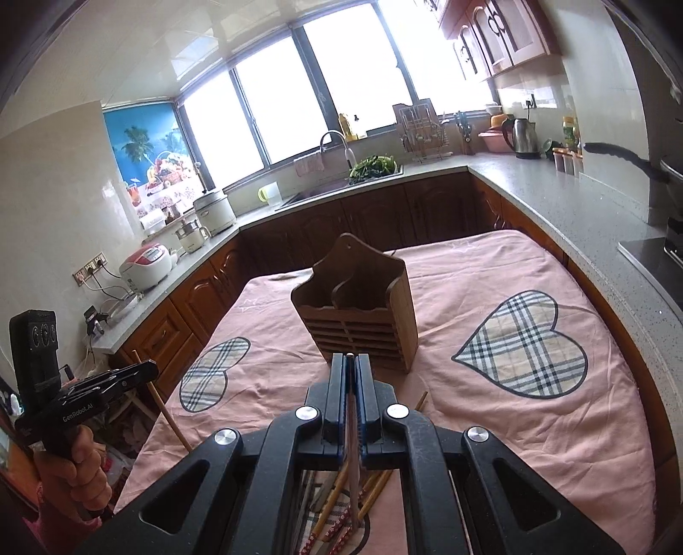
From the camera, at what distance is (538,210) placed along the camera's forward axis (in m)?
0.503

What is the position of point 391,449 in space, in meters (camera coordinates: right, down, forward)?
(0.013, 0.046, 0.067)

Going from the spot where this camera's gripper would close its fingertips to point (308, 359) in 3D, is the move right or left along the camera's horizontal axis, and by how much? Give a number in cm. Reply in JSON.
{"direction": "left", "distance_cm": 6.6}

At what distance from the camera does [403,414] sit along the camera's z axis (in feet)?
0.252

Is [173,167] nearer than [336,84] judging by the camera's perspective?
No

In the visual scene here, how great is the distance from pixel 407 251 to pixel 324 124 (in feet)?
5.631

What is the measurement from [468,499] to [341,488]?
0.246 metres

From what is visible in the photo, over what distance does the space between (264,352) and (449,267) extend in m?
0.414

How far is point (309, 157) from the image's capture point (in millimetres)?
1748

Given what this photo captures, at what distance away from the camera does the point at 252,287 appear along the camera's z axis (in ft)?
2.469

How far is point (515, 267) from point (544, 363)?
0.245 metres

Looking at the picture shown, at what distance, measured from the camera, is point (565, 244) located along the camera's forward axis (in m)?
0.378

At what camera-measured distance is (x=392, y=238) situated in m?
1.449

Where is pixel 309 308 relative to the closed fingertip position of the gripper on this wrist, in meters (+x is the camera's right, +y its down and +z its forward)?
(-0.052, -0.016, 0.225)

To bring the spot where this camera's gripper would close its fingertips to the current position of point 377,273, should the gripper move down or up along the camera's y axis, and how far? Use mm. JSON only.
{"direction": "up", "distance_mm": 63}

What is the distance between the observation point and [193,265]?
121.6 centimetres

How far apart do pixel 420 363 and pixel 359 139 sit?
1730 mm

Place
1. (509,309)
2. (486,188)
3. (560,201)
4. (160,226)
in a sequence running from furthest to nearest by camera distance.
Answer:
(160,226)
(486,188)
(560,201)
(509,309)

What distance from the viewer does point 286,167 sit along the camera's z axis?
1.835 m

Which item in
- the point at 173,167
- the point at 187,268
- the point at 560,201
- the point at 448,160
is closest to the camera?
the point at 560,201

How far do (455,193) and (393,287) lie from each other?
3.839 ft

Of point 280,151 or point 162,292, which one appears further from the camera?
point 280,151

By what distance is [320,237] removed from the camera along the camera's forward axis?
1531 millimetres

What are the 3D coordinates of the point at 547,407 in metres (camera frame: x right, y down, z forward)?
(0.228, 0.130, 0.215)

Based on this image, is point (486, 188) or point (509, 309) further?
point (486, 188)

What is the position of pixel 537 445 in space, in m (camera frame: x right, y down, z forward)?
(0.201, 0.162, 0.187)

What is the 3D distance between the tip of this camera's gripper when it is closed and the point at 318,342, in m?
0.273
